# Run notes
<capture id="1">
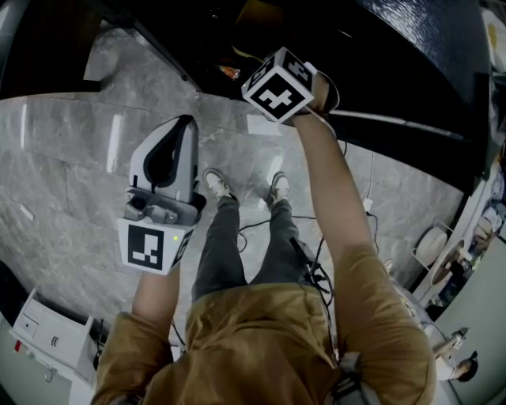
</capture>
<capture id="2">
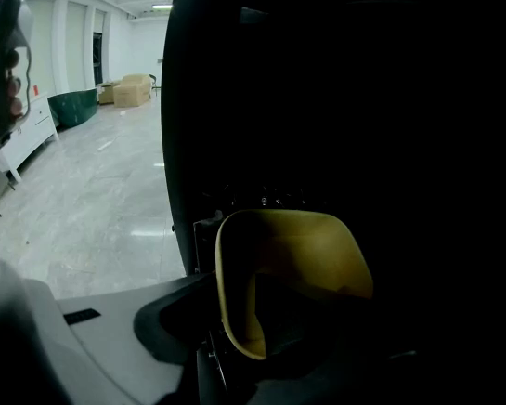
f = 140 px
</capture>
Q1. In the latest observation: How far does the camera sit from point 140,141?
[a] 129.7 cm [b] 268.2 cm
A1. a

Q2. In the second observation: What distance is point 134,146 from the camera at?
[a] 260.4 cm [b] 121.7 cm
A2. b

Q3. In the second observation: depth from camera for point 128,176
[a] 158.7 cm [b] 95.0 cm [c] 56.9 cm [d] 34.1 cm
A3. b

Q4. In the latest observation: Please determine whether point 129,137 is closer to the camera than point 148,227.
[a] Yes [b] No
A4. b

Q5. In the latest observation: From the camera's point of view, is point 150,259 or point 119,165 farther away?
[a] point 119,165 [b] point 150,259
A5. a

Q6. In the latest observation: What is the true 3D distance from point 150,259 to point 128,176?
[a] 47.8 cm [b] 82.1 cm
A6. b

